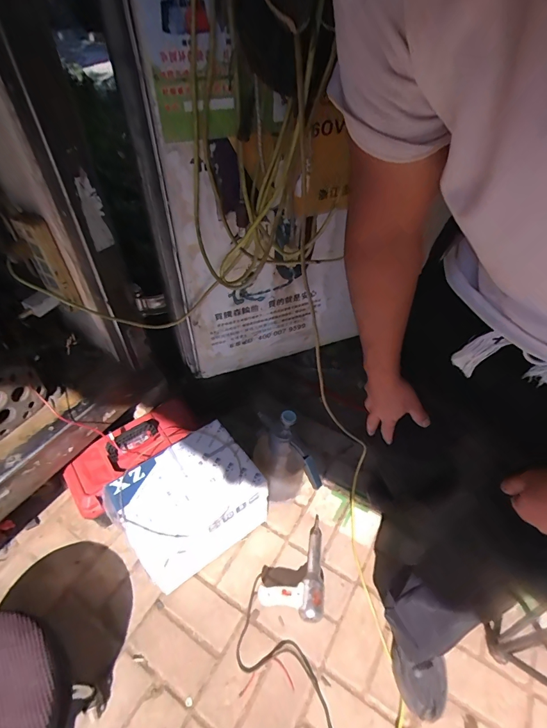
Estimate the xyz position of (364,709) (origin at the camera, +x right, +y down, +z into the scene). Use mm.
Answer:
(187, 711, 783)

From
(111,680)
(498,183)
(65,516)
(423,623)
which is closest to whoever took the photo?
(498,183)

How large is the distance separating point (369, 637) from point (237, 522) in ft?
1.28

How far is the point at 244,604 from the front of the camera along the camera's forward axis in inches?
36.02

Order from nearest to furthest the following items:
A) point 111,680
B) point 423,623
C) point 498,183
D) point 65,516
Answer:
1. point 498,183
2. point 423,623
3. point 111,680
4. point 65,516

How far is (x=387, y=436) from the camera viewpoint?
2.090 feet

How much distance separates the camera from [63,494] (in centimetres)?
108.0

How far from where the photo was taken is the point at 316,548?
0.97m

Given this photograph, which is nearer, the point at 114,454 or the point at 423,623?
the point at 423,623

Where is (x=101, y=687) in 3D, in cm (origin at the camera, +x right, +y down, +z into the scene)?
(-36.1, 68.0, 79.8)

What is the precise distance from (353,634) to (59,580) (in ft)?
2.36

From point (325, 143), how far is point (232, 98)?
19.0cm

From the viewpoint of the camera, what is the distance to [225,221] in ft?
2.30

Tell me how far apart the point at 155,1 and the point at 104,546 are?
1108 millimetres

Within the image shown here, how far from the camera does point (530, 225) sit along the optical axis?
230 mm

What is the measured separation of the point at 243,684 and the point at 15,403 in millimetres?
792

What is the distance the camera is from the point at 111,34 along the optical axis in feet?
1.83

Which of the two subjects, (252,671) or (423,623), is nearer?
(423,623)

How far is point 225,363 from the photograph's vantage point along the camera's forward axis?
96.7 cm

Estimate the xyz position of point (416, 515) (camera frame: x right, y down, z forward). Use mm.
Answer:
(397, 424, 1059)

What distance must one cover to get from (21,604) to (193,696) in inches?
17.77

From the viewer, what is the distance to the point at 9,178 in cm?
74.4

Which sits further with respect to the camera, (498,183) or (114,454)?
(114,454)
